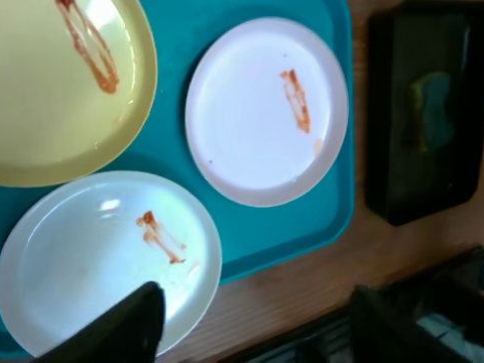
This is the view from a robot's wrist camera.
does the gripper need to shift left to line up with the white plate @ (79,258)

yes

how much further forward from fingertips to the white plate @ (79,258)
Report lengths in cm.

16.4

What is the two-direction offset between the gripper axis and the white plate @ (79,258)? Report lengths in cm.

left by 16.1, down by 12.0

